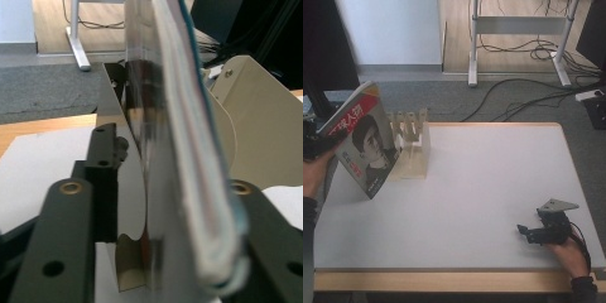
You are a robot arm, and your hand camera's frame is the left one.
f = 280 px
Measured from the camera, the spot at pixel <47, 67> is 1.6 metres away.
In the real scene, the spot at pixel <263, 21> and the spot at pixel <24, 45> are separated by 1.5 metres, point to point.
Taking depth into account, the spot at pixel <119, 45> and the spot at pixel <205, 45> are 0.7 metres apart.
The range from the camera to the spot at pixel <119, 45> is 2.0 metres.
